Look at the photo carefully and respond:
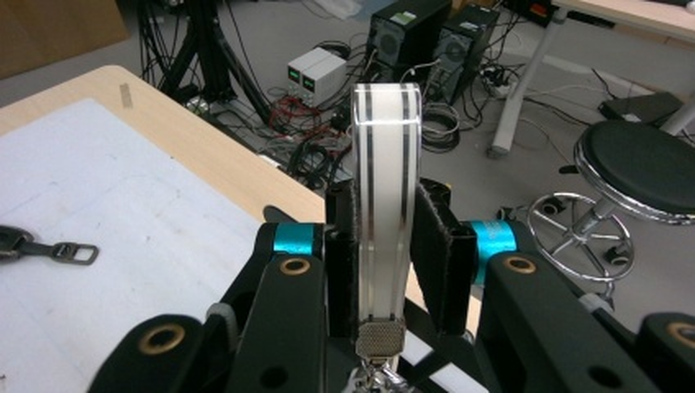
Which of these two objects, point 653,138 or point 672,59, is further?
point 672,59

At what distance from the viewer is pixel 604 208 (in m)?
0.935

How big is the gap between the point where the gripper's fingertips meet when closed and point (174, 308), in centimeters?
30.3

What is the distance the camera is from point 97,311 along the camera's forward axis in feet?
1.091

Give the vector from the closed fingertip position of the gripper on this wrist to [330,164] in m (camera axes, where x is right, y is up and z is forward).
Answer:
(-0.068, 0.130, 1.219)

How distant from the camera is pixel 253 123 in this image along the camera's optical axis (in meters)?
1.443

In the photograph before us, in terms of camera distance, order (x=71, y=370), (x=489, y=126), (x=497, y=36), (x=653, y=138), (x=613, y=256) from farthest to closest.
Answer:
1. (x=497, y=36)
2. (x=489, y=126)
3. (x=613, y=256)
4. (x=653, y=138)
5. (x=71, y=370)

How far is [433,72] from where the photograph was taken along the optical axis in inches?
60.20

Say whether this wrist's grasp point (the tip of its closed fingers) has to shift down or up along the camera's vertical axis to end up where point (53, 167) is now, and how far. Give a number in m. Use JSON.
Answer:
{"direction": "up", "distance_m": 0.044}

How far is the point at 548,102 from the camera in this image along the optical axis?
1.661m

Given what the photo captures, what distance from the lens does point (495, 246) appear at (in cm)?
7.9

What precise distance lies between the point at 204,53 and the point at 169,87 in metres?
0.181

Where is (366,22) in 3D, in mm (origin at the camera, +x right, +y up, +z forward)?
(119, 1031, 2084)

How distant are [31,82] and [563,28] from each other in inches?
88.31

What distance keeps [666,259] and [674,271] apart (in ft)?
0.135

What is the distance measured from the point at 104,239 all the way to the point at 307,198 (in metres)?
0.228

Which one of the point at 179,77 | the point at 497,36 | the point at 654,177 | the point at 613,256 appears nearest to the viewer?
the point at 654,177

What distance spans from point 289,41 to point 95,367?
1.855 meters

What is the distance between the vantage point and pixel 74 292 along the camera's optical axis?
1.123 ft

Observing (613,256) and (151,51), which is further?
(151,51)

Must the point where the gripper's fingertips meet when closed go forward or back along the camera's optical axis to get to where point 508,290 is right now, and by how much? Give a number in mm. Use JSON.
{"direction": "back", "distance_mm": 50}

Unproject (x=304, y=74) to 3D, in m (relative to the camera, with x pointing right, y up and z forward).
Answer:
(-0.170, 0.499, 1.442)

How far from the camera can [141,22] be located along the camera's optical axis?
105.1 centimetres

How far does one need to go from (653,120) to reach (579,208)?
0.794 m

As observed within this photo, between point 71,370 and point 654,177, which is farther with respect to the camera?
point 654,177

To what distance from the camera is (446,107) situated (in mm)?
1557

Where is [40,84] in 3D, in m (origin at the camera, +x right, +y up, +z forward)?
(-1.301, 0.481, 1.501)
